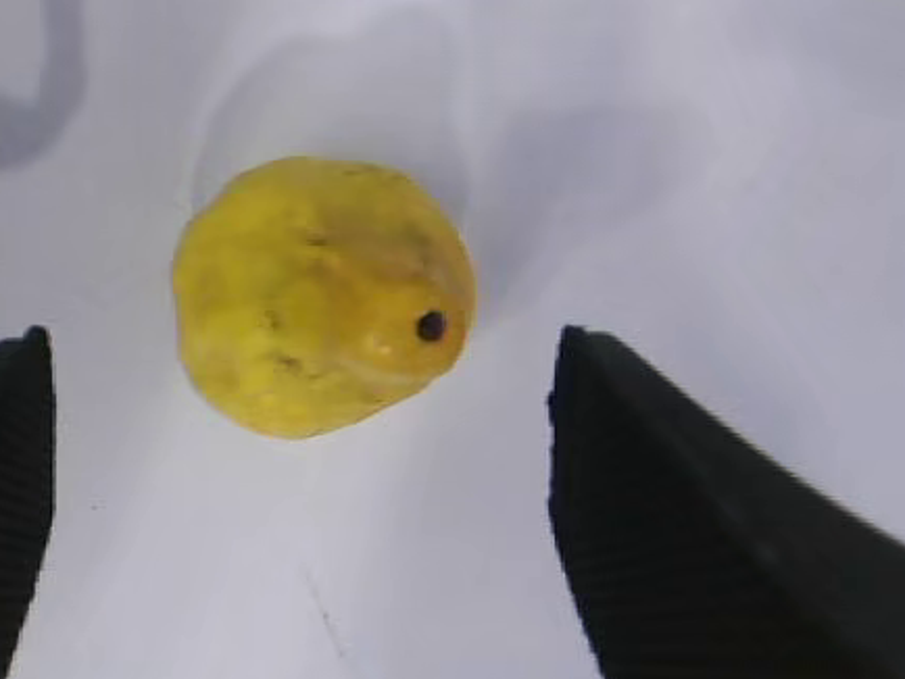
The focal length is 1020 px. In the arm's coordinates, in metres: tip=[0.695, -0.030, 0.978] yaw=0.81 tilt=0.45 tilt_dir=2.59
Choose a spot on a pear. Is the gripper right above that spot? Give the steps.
Pear: at (326, 296)
Going straight down, the gripper lands at: (339, 307)
Gap right in the image ≈ -0.003 m
Gap up in the image ≈ 0.003 m
Image right, in the arm's axes = (cos(yaw), sin(yaw)) = (cos(0.81), sin(0.81)) = (0.689, 0.724)
Image up, in the arm's axes = (-sin(yaw), cos(yaw)) = (-0.724, 0.689)
Move = gap right * image right + gap up * image up = -0.003 * (0.689, 0.724) + 0.003 * (-0.724, 0.689) = (-0.004, 0.000) m
New position = tip + move = (0.695, -0.030) + (-0.004, 0.000) = (0.691, -0.030) m
Distance to move = sqrt((-0.004)^2 + 0.000^2) = 0.004 m
Lined up (within 0.02 m)? 0.004 < 0.02, so yes
